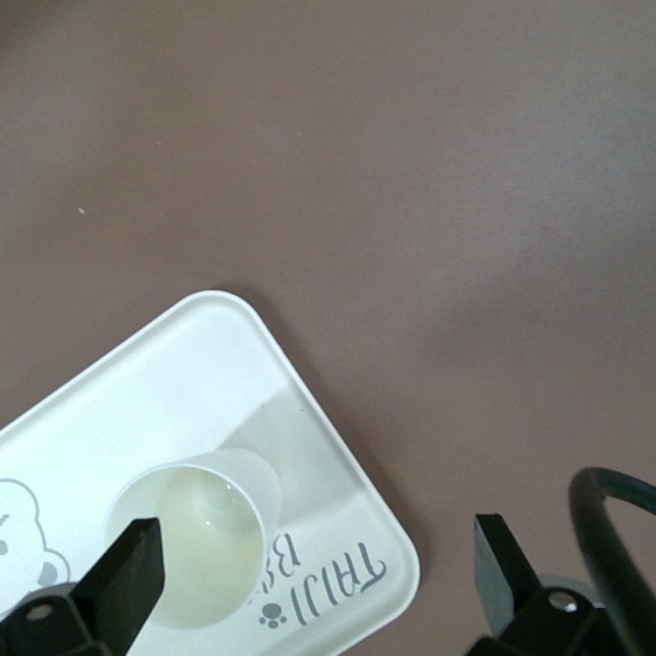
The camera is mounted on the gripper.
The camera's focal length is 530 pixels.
Which way the tray @ <10, 523> moves to reach the white cup @ <217, 500>, left or right in the image: right.
best vertical move in the frame to get away from the tray @ <10, 523>: up
